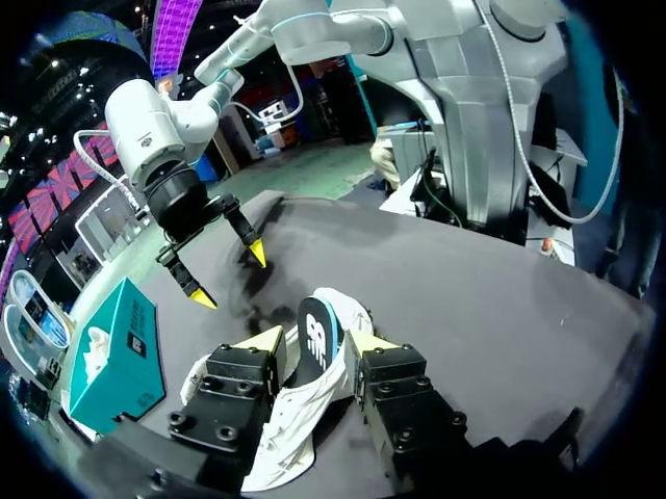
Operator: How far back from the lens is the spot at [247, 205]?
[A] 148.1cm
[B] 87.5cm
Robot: B
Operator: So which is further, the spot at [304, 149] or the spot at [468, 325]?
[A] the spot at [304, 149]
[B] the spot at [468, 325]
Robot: A
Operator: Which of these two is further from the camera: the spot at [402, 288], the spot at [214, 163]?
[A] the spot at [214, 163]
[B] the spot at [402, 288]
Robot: A
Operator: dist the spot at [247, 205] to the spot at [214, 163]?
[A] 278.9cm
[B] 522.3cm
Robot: B
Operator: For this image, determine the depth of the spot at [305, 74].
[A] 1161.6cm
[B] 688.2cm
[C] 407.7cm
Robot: C
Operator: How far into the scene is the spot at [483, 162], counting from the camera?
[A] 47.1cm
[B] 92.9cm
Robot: A
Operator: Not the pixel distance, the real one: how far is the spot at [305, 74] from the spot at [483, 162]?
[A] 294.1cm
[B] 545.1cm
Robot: B
